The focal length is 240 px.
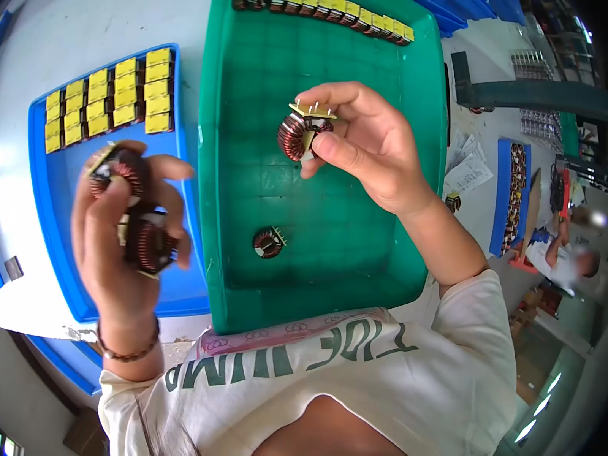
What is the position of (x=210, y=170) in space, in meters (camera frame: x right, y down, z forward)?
(-0.079, -0.049, 0.184)

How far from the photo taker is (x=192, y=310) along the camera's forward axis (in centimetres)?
25.4

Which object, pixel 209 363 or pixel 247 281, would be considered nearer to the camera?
pixel 209 363

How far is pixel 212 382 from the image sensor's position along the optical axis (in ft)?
0.473

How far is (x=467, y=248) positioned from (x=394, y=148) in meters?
0.159

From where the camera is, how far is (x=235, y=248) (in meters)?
0.285

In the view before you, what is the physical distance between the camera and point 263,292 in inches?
12.04

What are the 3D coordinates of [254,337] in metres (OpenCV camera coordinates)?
(-0.048, 0.109, 0.213)

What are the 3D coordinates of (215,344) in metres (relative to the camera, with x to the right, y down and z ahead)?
(-0.087, 0.118, 0.203)

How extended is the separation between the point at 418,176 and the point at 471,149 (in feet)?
1.134

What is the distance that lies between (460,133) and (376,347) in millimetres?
408

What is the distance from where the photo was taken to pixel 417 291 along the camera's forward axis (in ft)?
1.006

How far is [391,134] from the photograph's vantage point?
0.489 feet

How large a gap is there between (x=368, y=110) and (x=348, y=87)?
0.068ft

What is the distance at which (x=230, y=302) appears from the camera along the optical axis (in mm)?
272

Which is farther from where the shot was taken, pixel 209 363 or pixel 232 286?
pixel 232 286

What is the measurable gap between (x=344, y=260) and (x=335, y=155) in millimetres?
227

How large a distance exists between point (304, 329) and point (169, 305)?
0.564 ft

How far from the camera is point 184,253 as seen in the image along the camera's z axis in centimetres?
13.5

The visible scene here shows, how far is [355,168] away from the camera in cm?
14.4
